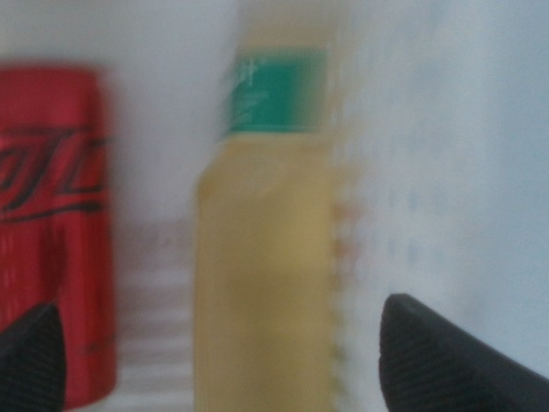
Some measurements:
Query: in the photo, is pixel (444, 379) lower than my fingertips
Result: Yes.
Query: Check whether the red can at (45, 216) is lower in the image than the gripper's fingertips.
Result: No.
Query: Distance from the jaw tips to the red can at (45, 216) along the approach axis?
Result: Roughly 9.9 cm ahead of the tips.
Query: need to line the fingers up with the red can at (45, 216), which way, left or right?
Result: Left, as far as I can tell.
